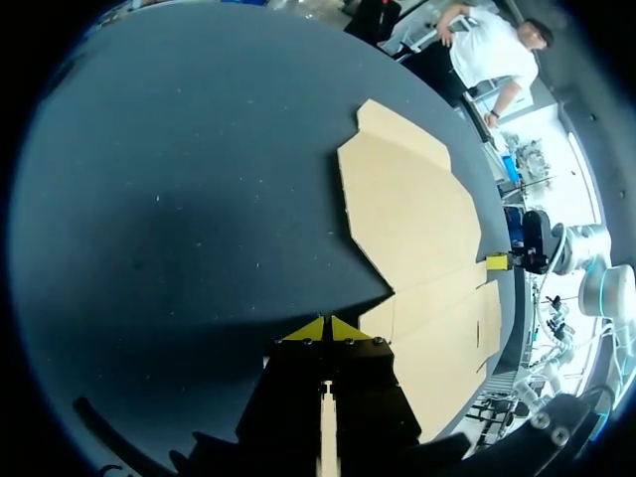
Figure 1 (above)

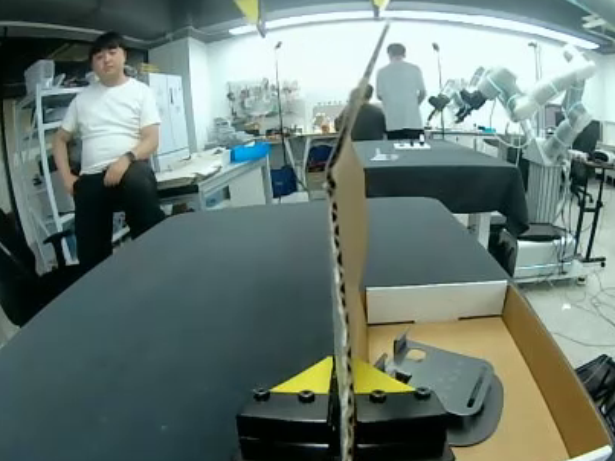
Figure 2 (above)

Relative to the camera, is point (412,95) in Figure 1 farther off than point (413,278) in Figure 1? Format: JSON {"value": true}
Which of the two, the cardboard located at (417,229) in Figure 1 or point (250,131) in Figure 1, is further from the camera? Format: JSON {"value": "cardboard located at (417,229) in Figure 1"}
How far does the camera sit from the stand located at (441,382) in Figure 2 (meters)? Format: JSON {"value_m": 0.200}
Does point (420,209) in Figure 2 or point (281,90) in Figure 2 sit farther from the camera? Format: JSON {"value": "point (281,90) in Figure 2"}
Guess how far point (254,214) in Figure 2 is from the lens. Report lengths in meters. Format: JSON {"value_m": 0.738}
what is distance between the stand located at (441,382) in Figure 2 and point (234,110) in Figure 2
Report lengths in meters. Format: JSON {"value_m": 5.092}
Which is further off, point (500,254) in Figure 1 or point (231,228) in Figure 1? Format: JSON {"value": "point (500,254) in Figure 1"}
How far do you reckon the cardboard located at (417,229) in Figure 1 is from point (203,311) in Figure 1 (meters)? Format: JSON {"value_m": 0.173}
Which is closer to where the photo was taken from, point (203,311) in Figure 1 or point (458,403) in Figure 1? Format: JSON {"value": "point (203,311) in Figure 1"}
